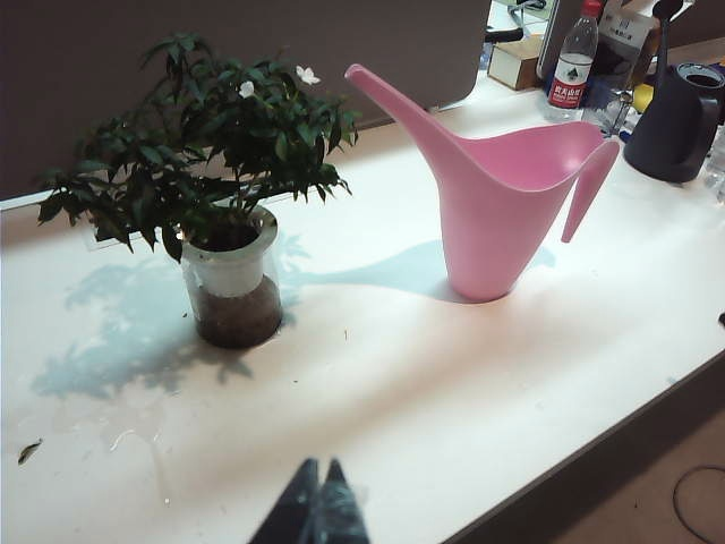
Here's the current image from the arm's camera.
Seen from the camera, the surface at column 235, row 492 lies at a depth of 47cm.
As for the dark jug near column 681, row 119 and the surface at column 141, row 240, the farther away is the dark jug near column 681, row 119.
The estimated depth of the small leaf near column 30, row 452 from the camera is 49cm.
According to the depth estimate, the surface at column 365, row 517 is 46cm from the camera.
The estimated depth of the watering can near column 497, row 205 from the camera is 55cm.
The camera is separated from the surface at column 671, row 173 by 94cm.
